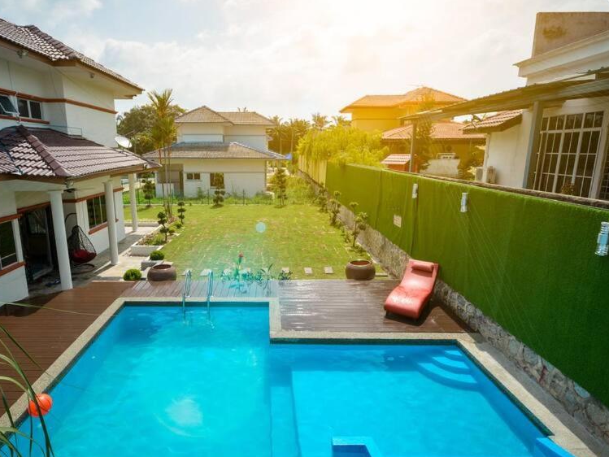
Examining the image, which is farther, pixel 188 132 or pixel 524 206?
pixel 188 132

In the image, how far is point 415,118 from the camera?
47.2 ft

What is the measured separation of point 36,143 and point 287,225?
12.3 meters

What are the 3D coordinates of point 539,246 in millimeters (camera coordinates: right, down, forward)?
(4072, 317, 7154)

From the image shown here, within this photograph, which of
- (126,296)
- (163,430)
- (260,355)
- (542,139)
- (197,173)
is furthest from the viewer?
(197,173)

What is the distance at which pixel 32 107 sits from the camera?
469 inches

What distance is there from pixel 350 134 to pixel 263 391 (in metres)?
21.5

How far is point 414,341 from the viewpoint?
28.2 feet

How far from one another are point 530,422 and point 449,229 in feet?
15.8

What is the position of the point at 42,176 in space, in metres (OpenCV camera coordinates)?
(-6.35, -1.25, 8.46)

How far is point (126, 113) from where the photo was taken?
214 ft

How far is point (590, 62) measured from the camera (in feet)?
46.1

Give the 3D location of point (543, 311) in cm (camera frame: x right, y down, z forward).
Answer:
(403, 141, 699)

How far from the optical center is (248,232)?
1813 centimetres

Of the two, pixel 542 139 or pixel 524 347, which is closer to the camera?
pixel 524 347

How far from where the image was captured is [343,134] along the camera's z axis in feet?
87.2

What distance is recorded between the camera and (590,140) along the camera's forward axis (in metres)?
13.2

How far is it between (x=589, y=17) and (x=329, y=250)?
1396 cm

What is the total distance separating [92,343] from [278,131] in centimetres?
7251

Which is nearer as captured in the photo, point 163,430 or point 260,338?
point 163,430

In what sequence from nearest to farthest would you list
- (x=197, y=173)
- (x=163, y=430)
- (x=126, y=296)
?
(x=163, y=430) < (x=126, y=296) < (x=197, y=173)

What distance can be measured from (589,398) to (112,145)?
1811 centimetres

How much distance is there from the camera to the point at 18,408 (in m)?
5.68
